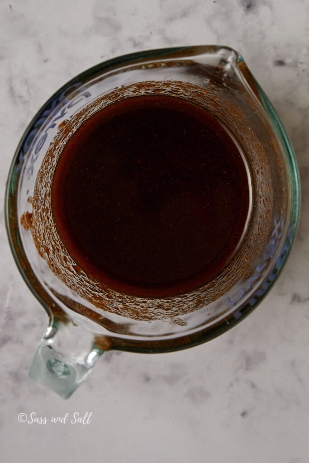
### Tell me the width of the glass measuring cup in the real world.
a) 237 millimeters
b) 126 millimeters
b)

### 60 millimeters wide hole, the dark brown liquid pass or not
a) No
b) Yes
a)

### Would you mind estimating how wide the glass rim is?
a) 236 millimeters
b) 125 millimeters
c) 446 millimeters
b)

### check: width of the measuring cup handle < 48 millimeters?
a) No
b) Yes
b)

